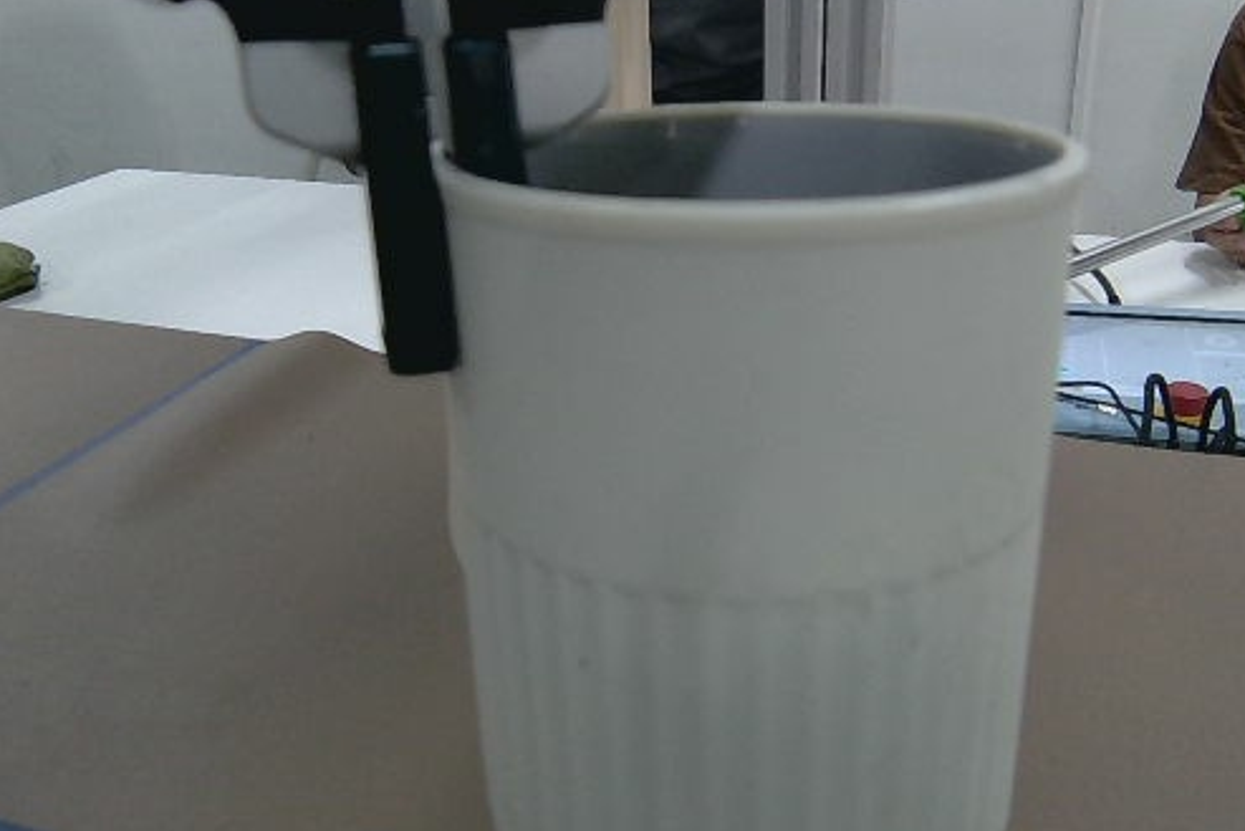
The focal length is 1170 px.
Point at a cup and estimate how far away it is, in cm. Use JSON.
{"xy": [756, 377], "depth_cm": 14.3}
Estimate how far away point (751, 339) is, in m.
0.142
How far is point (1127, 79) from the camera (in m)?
2.360
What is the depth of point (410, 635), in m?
0.505
